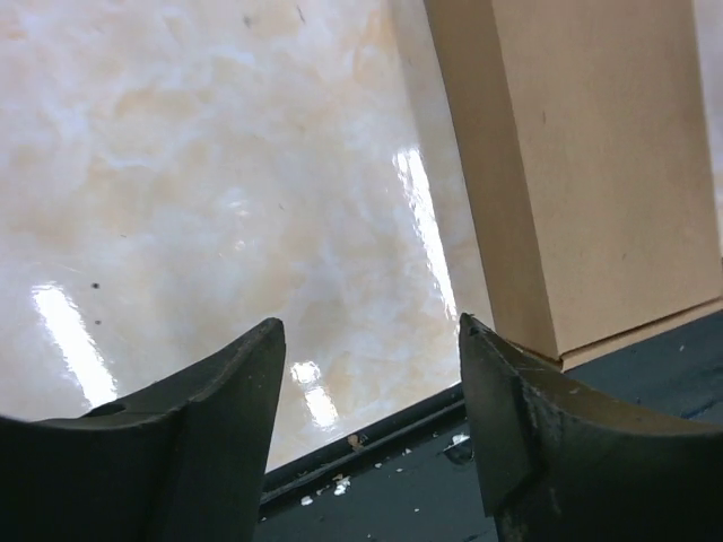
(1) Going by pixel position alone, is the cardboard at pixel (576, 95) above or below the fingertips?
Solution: above
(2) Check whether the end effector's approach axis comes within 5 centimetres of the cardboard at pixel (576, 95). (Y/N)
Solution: N
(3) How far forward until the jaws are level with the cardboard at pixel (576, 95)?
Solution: ~8 centimetres
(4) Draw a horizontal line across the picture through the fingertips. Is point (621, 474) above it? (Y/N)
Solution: N
